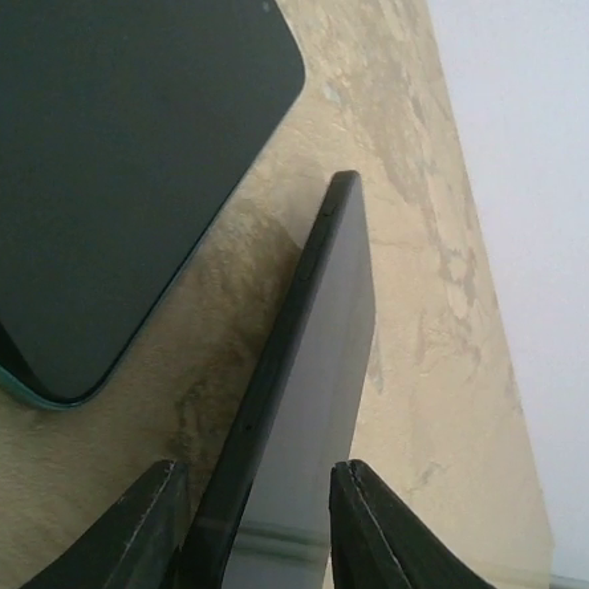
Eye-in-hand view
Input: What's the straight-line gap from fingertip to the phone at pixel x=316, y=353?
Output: 4.2 cm
